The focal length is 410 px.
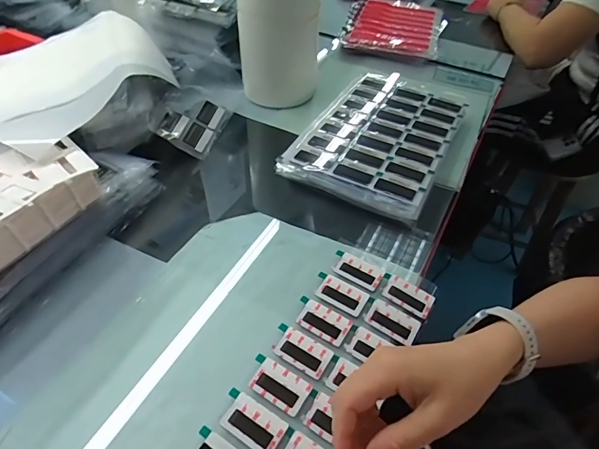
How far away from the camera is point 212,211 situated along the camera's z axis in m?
1.69

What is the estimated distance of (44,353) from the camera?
411 millimetres

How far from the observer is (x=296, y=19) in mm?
666

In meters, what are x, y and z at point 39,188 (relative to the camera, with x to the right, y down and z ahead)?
(-0.261, -0.036, 0.411)

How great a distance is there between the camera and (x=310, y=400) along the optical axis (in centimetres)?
38.2

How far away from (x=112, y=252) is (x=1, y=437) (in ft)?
0.69

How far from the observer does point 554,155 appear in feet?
3.71

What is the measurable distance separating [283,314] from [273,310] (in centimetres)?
1.2

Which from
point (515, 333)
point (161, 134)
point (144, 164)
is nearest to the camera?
point (515, 333)

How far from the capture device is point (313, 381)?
395mm

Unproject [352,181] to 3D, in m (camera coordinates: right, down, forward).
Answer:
(0.073, -0.059, 0.561)

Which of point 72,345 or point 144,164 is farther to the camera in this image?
point 144,164

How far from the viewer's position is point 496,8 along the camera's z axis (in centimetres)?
111.7

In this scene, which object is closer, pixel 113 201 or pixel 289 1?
pixel 113 201

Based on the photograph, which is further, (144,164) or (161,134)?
(161,134)

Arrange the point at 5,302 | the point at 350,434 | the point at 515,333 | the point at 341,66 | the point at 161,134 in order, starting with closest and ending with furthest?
the point at 350,434 < the point at 515,333 < the point at 5,302 < the point at 161,134 < the point at 341,66

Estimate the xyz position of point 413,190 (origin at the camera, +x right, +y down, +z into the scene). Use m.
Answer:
(0.155, -0.046, 0.559)

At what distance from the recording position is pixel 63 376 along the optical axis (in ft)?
1.32

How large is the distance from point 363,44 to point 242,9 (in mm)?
342

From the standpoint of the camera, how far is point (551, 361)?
0.40 m

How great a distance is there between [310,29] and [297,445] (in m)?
0.61

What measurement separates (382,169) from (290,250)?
0.606 feet

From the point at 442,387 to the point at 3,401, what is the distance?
0.39m
